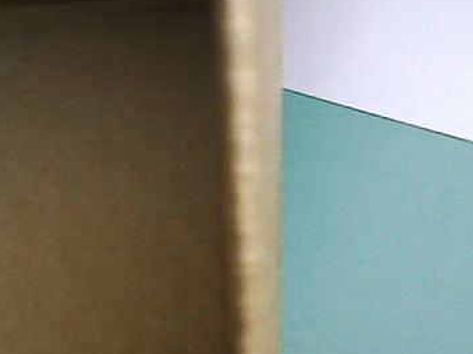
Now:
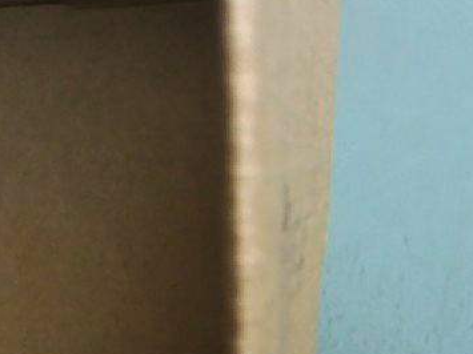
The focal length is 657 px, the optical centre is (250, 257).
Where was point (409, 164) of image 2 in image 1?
[411, 317]
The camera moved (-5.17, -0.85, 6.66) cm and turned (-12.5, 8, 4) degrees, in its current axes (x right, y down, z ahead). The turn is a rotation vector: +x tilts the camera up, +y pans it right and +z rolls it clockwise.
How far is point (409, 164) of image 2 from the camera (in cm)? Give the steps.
Match in image 1: (411, 317)
Lens distortion: small
With the camera's turn undone = (411, 317) rotated by (12.5, -8, -4) degrees = (315, 165)
Parallax in x = 315 - 409 = -94 px
Pixels from centre = 315 - 250 = 65 px
Depth = (focal length × move right - pixels from centre × move ahead) / parallax = (657 × (-5.17) - 65 × 6.66) / (-94) = (-3396.69 - 432.9) / (-94) = -3829.59 / (-94) = 40.7 cm
